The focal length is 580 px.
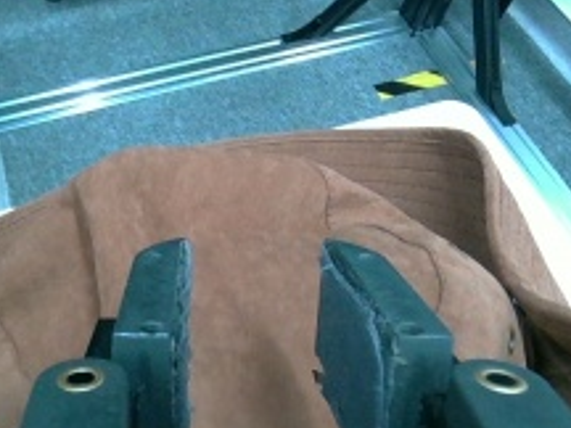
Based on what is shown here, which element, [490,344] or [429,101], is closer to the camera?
[490,344]

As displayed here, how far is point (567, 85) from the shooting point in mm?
1520

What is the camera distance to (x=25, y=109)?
123.1 centimetres

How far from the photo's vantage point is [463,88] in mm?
1450

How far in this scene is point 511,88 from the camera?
1.490m

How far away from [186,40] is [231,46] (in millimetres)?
112

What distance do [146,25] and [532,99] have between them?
95.4 cm

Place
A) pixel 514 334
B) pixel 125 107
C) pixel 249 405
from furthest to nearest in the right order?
pixel 125 107
pixel 514 334
pixel 249 405

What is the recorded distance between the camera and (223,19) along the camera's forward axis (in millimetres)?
1490

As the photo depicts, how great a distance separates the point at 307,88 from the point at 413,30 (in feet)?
1.145

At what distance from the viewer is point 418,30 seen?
1533mm

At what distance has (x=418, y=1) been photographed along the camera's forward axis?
1.480 meters

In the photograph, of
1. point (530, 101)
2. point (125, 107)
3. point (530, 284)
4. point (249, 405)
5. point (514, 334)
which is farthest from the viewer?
point (530, 101)

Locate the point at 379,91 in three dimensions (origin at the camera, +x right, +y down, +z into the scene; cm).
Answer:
(21.5, -28.8, 142.1)

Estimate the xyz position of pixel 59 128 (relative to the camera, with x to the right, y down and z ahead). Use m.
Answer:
(-0.492, -0.188, 1.210)

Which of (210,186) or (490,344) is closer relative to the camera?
(490,344)

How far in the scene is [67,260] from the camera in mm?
180

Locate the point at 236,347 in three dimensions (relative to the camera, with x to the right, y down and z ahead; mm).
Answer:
(-14, 37, 157)

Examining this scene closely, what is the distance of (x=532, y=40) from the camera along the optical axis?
5.227 ft

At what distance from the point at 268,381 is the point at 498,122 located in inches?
53.27

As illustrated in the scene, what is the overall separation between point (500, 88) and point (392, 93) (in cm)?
23.4

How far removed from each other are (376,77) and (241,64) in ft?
1.067
